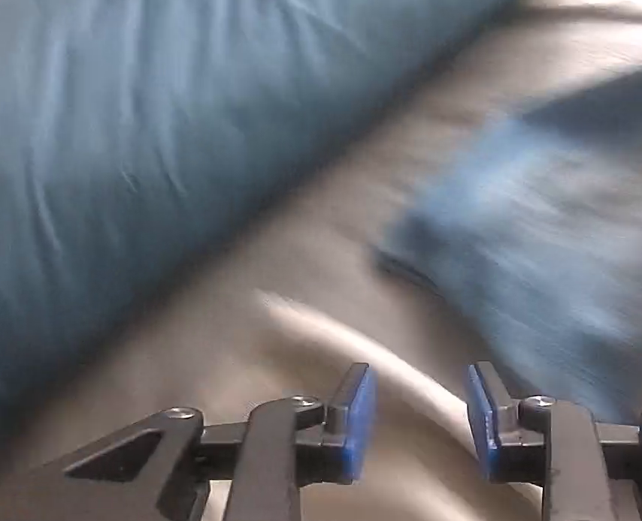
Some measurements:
Q: Any idea how far the spot at [561, 245] is from the spot at [172, 75] in metres? A rough figure will do. Digits only.
A: 0.35
Q: Any idea how far the spot at [211, 131] is from the spot at [272, 100] in metres? A rough figure will do. Digits only.
A: 0.06
Q: Any idea how far the spot at [499, 263] is from the spot at [442, 233] in metres? A rough figure will do. Digits only.
A: 0.06
Q: depth from camera for the spot at [172, 75]
Measure in metres. A rough figure will do. Digits only.
A: 0.46
Q: For the spot at [499, 263] and the spot at [442, 233], whose distance to the camera is larger?
A: spot at [442, 233]
Q: How far away from the viewer does the spot at [98, 275] sit in metres? A rough figure will do. Digits only.
A: 0.45
Q: depth from camera for the spot at [561, 245]
Measure in metres. A rough figure will do. Digits only.
A: 0.30
Q: Depth reading at the spot at [211, 131] in metres? A rough figure will do. Digits only.
A: 0.46
